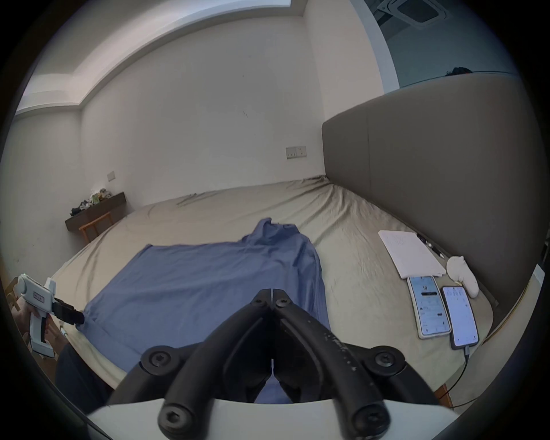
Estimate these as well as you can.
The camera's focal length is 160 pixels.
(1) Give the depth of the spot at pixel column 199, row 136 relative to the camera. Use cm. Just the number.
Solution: 123.6
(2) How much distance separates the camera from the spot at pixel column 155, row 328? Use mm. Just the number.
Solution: 237
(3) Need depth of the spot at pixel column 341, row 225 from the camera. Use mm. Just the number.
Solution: 560
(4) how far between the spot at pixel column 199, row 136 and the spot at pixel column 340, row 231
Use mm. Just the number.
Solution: 1397
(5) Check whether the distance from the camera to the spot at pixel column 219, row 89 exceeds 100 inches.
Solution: No.
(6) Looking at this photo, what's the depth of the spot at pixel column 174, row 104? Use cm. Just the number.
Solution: 108.1
